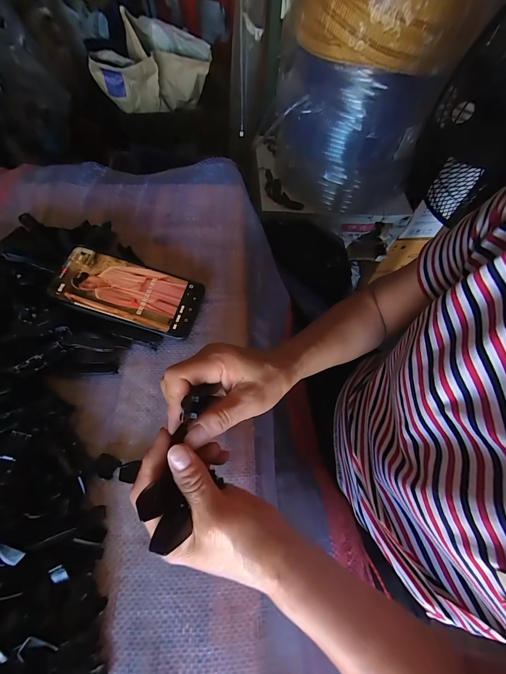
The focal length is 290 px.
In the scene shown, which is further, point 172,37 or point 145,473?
point 172,37

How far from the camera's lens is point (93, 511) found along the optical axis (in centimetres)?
25.3

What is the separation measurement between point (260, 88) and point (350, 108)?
42.3cm

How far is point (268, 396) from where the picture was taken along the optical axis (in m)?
0.227

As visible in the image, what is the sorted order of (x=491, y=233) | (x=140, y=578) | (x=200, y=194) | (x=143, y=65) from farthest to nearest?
(x=143, y=65), (x=200, y=194), (x=140, y=578), (x=491, y=233)

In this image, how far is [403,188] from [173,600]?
0.982m

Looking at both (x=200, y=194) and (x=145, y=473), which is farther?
(x=200, y=194)

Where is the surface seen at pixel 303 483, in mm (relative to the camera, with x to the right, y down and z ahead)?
(61, 178, 347)

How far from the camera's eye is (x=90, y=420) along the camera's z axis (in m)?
0.296

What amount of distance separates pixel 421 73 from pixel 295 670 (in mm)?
877

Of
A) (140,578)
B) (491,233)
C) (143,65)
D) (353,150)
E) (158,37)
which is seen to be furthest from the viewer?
(158,37)

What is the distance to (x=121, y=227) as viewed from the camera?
1.311ft

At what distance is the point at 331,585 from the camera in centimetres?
20.3

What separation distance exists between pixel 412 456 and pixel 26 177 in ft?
2.075

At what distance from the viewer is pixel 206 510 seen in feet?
0.583

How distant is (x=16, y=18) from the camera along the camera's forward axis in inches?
29.35

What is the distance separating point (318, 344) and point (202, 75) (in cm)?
99.7

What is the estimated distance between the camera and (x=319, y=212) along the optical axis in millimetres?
789

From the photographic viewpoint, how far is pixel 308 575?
0.195 meters

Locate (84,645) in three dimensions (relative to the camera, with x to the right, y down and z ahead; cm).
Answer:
(-12.3, 22.6, 20.9)

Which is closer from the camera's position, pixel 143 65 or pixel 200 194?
pixel 200 194

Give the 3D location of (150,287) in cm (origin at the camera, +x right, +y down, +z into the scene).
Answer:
(-12.2, -5.9, 34.0)

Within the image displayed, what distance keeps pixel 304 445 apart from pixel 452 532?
220 mm
